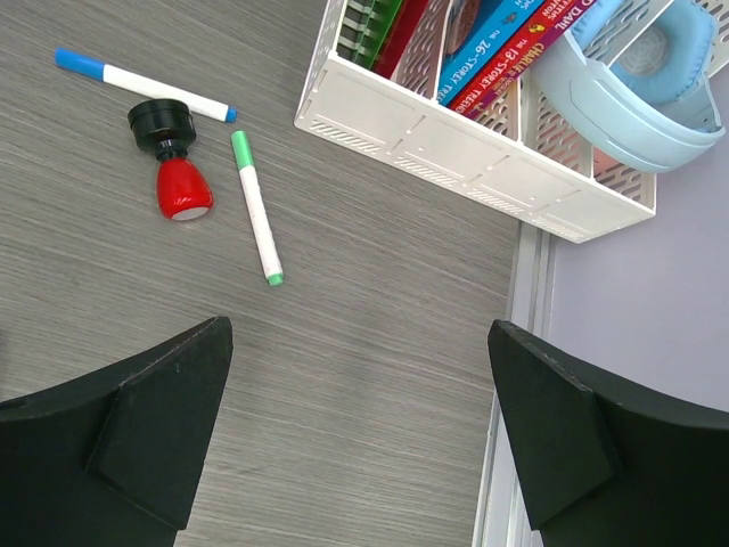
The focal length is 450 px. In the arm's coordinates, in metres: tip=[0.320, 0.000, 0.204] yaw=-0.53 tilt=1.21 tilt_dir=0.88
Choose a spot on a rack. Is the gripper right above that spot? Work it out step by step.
Rack: at (517, 160)
Where the gripper would land: (255, 370)
Error right in the picture: about 0.183 m
Error up in the picture: about 0.170 m
Picture right, in the arm's axes = (cos(yaw), sin(yaw)) = (cos(-0.53), sin(-0.53)) = (0.863, -0.506)
Picture up, in the arm's axes = (-sin(yaw), cos(yaw)) = (0.506, 0.863)
Move = error right * picture right + error up * picture up = 0.183 * (0.863, -0.506) + 0.170 * (0.506, 0.863) = (0.244, 0.054) m
Goal = tip + move = (0.320, 0.000) + (0.244, 0.054) = (0.564, 0.054) m
Distance to move = sqrt(0.244^2 + 0.054^2) = 0.250 m
Lined up (within 0.02 m)? 0.250 >= 0.02, so no
